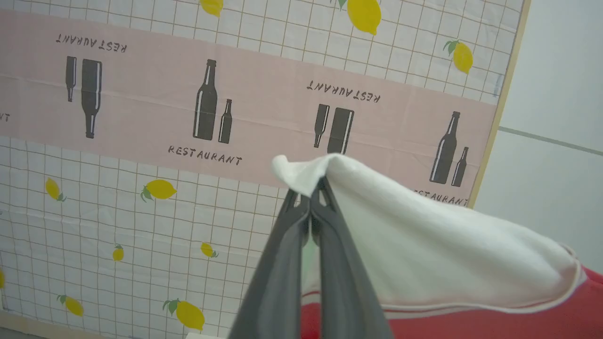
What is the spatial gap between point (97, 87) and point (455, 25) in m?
0.850

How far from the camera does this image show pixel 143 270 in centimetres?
60.1

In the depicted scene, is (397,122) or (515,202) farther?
(515,202)

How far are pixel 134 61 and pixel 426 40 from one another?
67.7 cm

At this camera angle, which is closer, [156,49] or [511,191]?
[156,49]

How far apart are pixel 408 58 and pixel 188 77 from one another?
51.4cm

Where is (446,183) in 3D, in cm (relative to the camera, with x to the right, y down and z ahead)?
(38.1, 6.2, 59.5)

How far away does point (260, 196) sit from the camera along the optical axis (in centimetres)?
57.6

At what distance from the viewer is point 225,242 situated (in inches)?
23.36

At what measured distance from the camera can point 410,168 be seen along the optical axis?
1.916 feet

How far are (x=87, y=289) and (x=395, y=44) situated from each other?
103.9cm

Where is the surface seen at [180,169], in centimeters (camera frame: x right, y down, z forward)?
(-29.4, 2.1, 55.7)

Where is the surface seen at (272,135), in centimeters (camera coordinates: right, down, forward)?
(-6.9, -6.1, 55.3)

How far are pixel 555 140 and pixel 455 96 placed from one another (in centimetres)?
59.3

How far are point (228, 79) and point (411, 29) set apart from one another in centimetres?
44.0

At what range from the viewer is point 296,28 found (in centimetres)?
51.6

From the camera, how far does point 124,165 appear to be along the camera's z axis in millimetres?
550

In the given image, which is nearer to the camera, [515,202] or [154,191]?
[154,191]

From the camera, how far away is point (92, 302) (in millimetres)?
617

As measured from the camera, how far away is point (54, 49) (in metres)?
0.496

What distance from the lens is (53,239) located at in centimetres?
58.0
